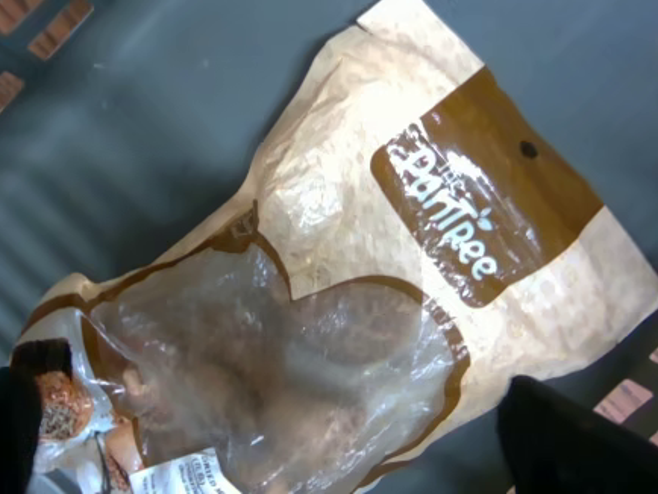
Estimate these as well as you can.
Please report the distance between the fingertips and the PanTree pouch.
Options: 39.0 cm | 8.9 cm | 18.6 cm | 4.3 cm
8.9 cm
